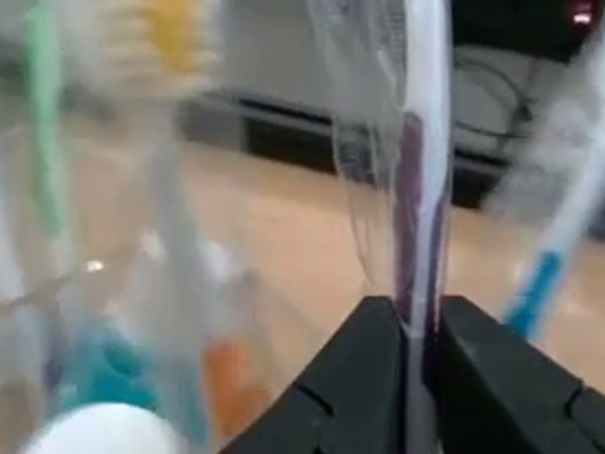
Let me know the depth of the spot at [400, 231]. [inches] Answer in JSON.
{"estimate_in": 3.9}

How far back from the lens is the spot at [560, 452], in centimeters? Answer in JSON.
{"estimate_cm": 6.0}

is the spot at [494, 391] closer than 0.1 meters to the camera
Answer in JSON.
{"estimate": true}

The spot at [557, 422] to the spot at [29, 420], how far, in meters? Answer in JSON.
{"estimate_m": 0.183}

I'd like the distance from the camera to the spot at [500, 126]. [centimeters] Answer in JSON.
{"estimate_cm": 188.1}

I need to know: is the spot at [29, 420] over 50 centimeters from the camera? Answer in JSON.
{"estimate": false}

